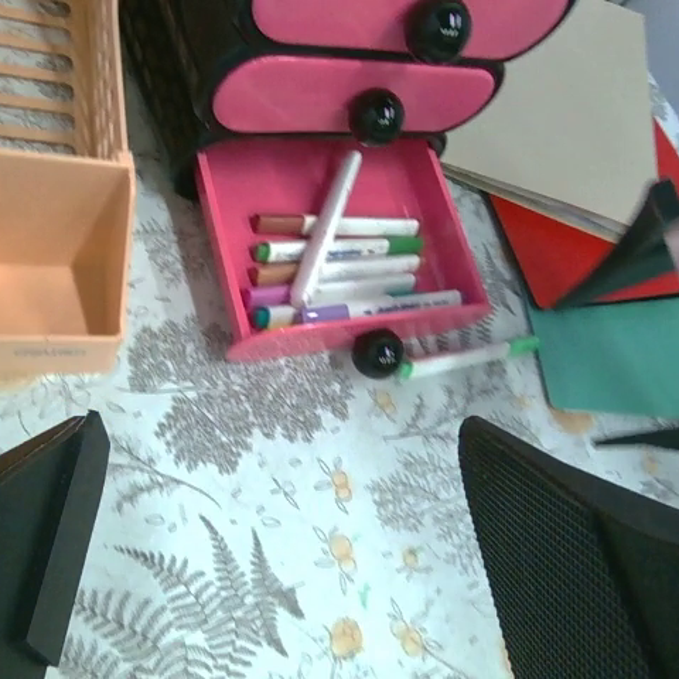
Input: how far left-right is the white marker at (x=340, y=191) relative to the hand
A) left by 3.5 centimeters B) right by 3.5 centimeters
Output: B
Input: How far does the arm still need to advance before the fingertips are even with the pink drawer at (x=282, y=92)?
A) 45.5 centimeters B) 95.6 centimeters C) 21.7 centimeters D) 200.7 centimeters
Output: C
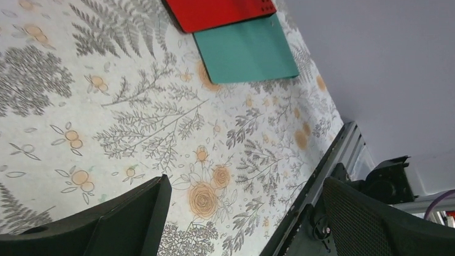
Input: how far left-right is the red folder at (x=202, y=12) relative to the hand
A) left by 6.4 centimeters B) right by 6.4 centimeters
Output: A
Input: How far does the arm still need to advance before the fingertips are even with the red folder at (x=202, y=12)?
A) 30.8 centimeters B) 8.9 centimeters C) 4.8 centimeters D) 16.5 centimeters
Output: A
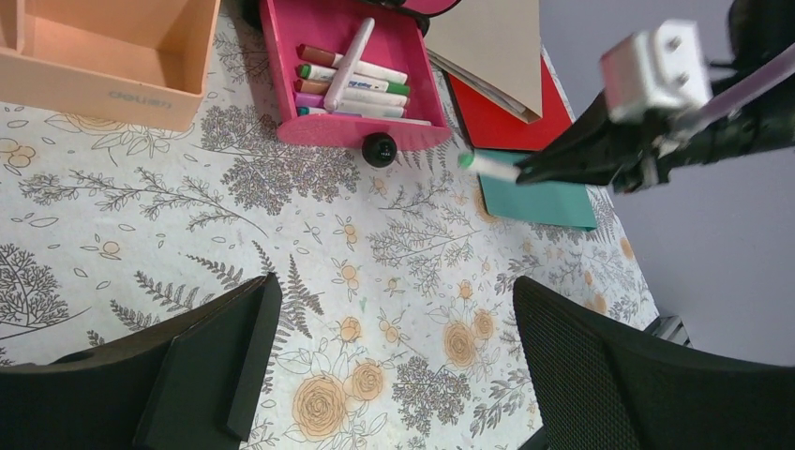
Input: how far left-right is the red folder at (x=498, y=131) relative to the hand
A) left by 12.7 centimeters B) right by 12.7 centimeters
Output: B
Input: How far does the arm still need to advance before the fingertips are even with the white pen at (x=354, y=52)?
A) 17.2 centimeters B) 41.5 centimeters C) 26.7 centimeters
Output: C
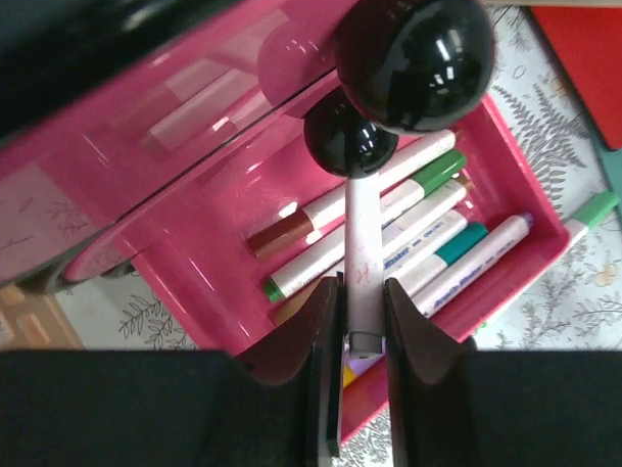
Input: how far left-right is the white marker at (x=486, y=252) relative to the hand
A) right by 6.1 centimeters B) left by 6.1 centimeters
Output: A
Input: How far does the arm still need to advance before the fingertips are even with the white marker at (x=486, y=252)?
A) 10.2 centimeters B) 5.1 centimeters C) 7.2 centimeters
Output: B
